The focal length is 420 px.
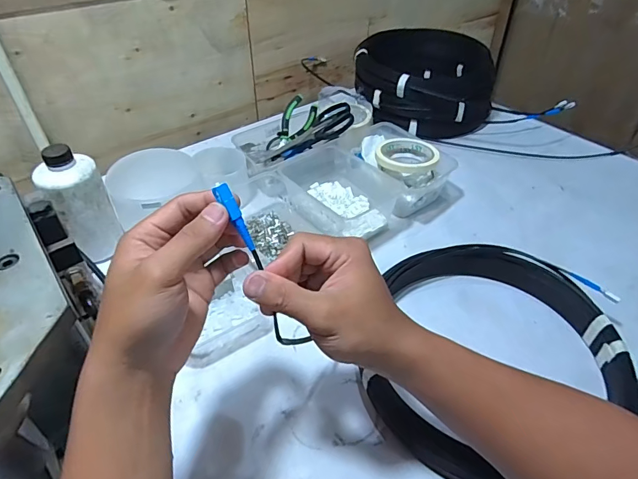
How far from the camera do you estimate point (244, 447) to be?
0.417 meters

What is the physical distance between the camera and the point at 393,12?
1.084 meters

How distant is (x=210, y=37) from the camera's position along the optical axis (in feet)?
2.740

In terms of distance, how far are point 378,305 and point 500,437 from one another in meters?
0.127

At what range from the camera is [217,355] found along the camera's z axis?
0.491 meters

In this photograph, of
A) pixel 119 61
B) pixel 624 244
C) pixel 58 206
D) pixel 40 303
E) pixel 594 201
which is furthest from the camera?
pixel 119 61

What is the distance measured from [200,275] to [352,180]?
44.2 cm

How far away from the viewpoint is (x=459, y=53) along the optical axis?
0.895 meters

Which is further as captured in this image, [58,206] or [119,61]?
[119,61]

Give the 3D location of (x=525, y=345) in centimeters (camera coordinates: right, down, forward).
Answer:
(24.5, 12.4, 50.3)

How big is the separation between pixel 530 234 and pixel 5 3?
0.856 meters

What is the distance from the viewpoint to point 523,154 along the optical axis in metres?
0.772

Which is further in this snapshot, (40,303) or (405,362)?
(405,362)

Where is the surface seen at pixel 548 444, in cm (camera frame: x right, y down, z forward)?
(15.6, 13.8, 29.1)

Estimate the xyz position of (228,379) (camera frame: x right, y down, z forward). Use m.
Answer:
(-0.099, 0.152, 0.469)

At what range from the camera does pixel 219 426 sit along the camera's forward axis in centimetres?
43.2

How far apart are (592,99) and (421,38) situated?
28.03 inches

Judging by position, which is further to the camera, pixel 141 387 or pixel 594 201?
pixel 594 201

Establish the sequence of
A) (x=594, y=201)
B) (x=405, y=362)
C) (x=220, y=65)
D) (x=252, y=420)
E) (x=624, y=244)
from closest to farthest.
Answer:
(x=405, y=362), (x=252, y=420), (x=624, y=244), (x=594, y=201), (x=220, y=65)

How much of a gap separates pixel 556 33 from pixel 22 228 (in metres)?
1.506

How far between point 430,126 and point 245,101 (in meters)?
0.443

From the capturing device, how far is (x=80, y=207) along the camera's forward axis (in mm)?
521

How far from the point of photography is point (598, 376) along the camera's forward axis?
0.458 m
